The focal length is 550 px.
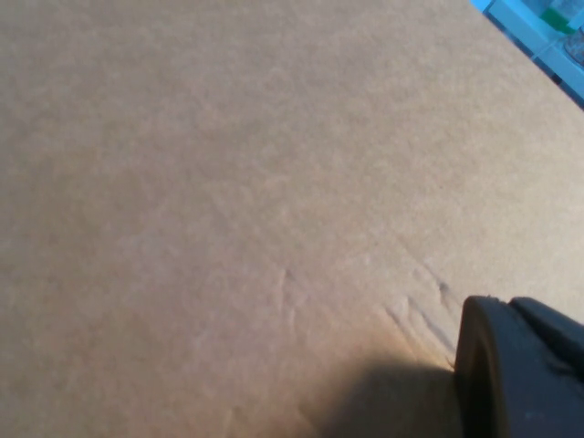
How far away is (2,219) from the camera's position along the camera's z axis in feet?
0.38

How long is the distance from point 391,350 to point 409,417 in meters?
0.01

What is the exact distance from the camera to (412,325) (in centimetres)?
13.7

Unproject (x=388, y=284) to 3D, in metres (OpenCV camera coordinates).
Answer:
(0.024, 0.015, 0.142)

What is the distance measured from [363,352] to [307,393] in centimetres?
1.8

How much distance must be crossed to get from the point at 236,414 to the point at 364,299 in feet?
0.14

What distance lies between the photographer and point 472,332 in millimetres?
107

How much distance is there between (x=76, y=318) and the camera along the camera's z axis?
11.1cm

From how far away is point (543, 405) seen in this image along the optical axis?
0.257 ft

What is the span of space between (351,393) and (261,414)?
0.02 m

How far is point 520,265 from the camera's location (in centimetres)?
16.2

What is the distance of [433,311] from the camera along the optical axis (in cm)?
14.1

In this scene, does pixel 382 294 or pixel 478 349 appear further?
pixel 382 294

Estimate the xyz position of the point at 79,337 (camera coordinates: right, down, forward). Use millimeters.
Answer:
(-42, 22, 109)

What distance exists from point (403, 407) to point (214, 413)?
0.04 m

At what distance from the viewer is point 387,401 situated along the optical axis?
0.12 meters

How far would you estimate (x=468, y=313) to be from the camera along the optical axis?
0.367 ft

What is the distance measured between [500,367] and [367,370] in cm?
4.2

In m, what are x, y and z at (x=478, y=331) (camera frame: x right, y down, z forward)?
(0.034, 0.020, 0.103)
